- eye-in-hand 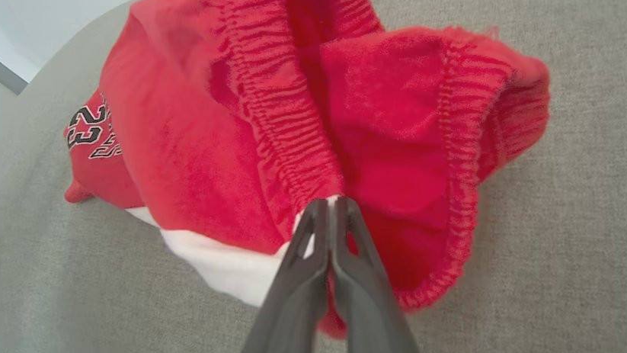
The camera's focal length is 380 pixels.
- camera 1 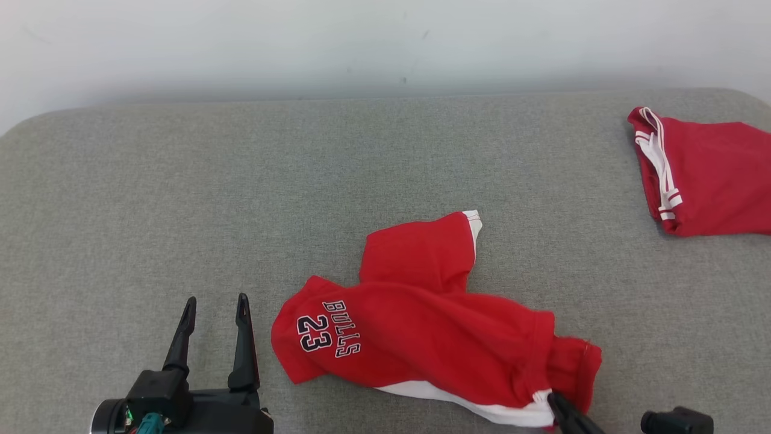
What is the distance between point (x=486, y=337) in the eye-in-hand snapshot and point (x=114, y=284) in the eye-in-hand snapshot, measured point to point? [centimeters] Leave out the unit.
20.7
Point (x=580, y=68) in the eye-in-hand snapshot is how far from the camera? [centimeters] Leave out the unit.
15.1
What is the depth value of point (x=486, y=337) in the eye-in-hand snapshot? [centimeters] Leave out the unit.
12.0
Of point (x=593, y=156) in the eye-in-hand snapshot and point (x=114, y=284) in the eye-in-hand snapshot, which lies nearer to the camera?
point (x=593, y=156) in the eye-in-hand snapshot
